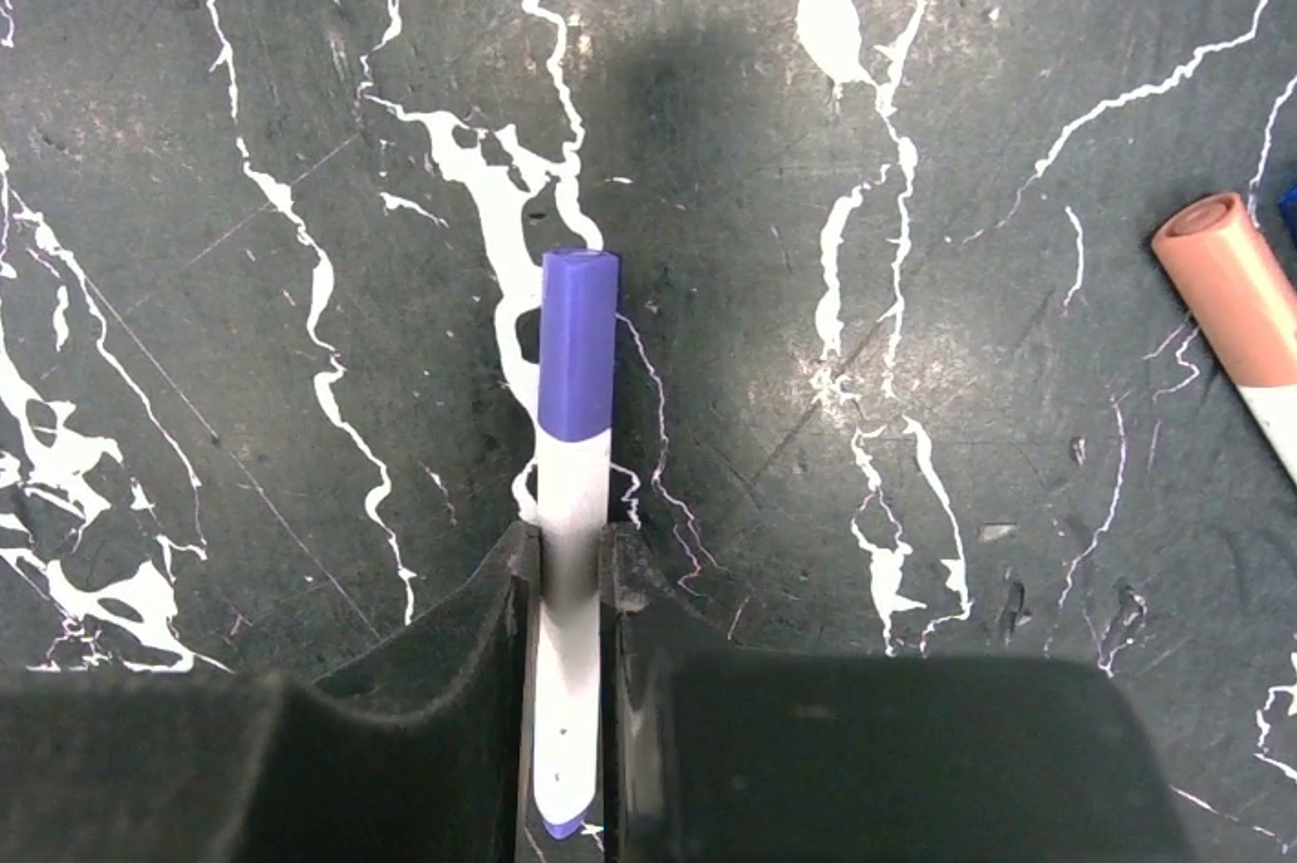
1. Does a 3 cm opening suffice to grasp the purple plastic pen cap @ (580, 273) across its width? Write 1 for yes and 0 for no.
1
